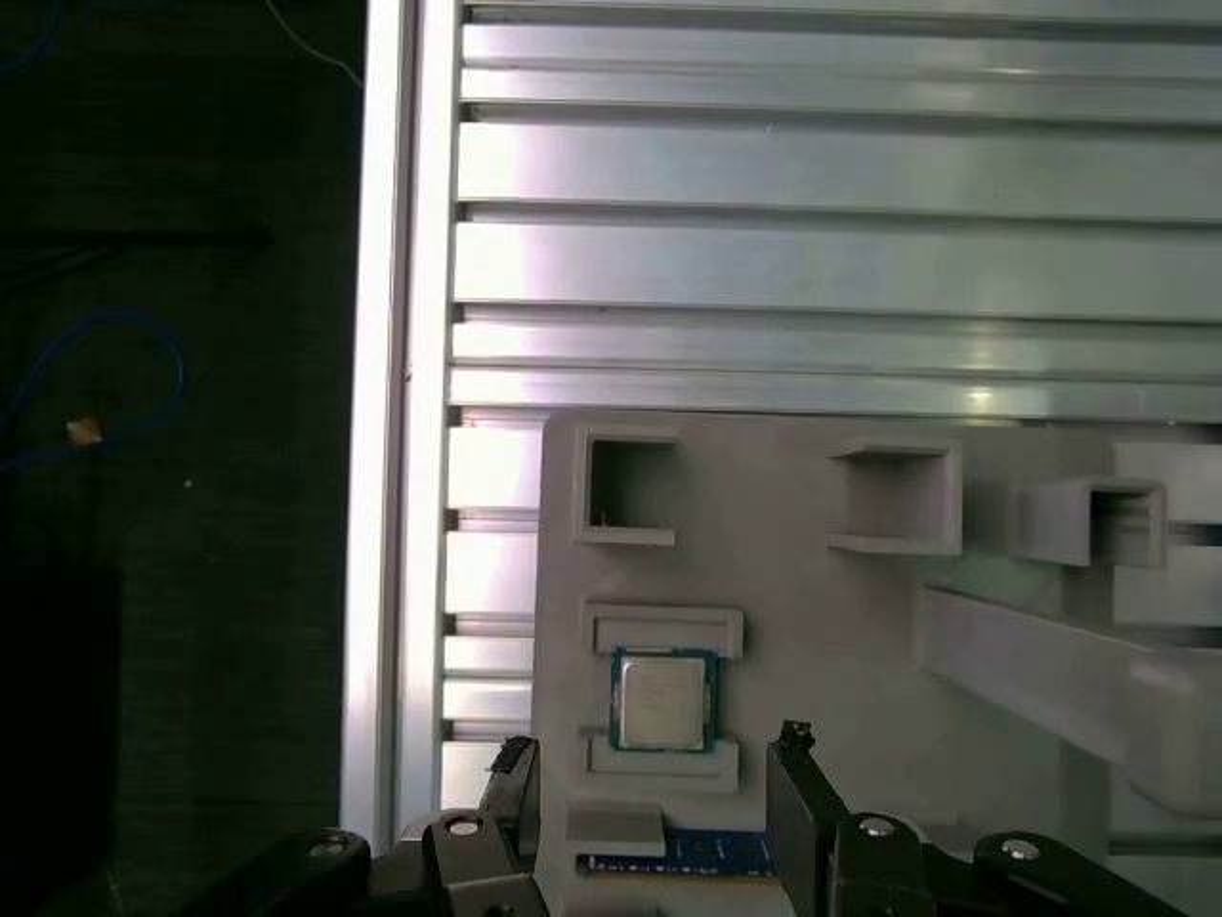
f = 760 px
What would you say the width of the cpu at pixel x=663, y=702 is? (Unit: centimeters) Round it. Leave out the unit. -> 4
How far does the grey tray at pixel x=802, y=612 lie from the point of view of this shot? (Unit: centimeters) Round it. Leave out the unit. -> 28
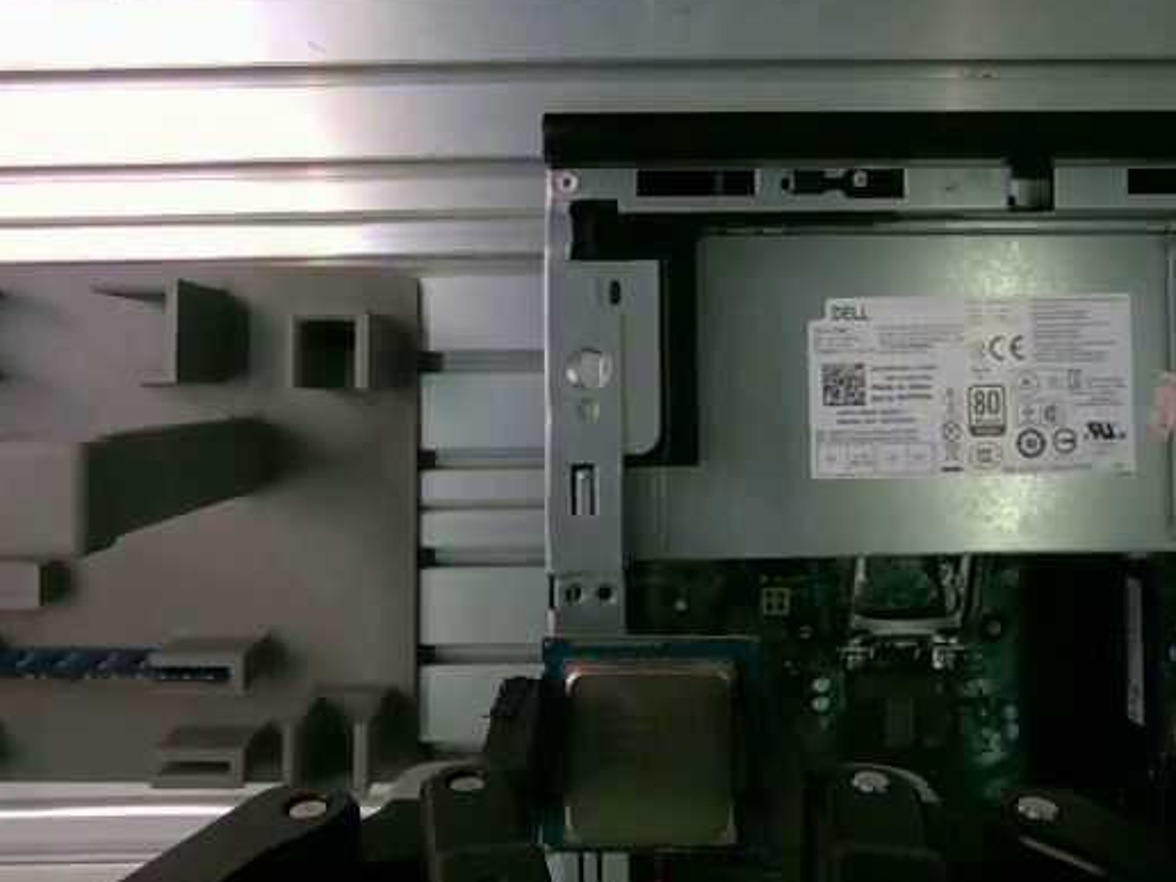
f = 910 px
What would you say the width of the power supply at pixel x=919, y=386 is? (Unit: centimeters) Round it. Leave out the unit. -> 8
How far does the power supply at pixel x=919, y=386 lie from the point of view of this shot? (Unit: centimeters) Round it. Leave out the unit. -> 21
